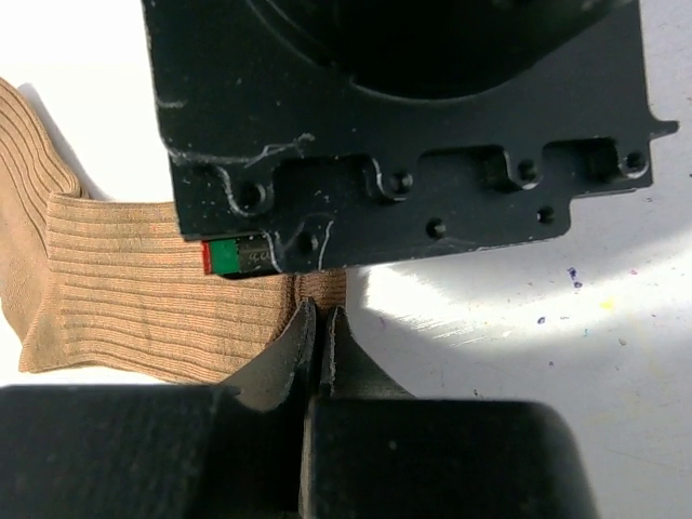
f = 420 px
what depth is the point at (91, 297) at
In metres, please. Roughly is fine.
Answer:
It's about 0.20 meters away.
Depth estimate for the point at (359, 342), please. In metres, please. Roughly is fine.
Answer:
Estimated at 0.15 meters.
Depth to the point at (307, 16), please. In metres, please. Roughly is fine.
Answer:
0.05 meters, roughly.
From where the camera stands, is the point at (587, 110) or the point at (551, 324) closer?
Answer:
The point at (587, 110).
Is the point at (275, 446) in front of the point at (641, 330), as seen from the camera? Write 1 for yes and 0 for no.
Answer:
1
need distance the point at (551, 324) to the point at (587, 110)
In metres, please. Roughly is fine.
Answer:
Best guess: 0.08 meters.
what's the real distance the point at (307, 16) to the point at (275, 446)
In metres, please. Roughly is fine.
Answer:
Somewhere around 0.05 meters.
